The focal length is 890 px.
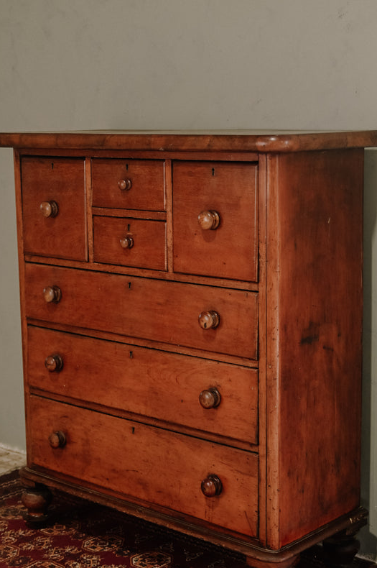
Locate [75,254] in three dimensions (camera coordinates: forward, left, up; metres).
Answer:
(2.74, 0.35, 0.09)

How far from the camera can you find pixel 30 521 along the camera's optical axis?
10.1 feet

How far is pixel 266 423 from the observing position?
2.31 metres

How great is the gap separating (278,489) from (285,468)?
0.18 feet

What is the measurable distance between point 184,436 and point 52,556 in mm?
689

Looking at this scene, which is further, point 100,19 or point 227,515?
point 100,19

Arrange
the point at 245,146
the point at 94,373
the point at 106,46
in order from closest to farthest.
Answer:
the point at 245,146 < the point at 94,373 < the point at 106,46

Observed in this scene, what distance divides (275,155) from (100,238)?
69 centimetres

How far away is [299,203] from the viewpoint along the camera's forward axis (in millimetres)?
2284

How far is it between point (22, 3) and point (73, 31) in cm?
32

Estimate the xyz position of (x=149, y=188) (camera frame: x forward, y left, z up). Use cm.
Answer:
(249, 11, 27)

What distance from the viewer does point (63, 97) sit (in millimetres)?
3506

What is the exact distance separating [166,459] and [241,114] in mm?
1151

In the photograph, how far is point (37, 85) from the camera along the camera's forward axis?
3.59 metres

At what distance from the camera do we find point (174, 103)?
3.13m

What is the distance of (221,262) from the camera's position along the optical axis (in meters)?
2.34

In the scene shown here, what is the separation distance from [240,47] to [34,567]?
177 cm

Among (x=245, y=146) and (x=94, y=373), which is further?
(x=94, y=373)

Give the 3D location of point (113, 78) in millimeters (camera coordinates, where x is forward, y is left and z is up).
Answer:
(3322, 281, 767)

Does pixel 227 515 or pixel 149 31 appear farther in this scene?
pixel 149 31

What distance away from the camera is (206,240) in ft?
7.78

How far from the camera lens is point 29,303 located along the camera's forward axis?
295 cm

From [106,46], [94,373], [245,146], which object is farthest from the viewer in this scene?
[106,46]
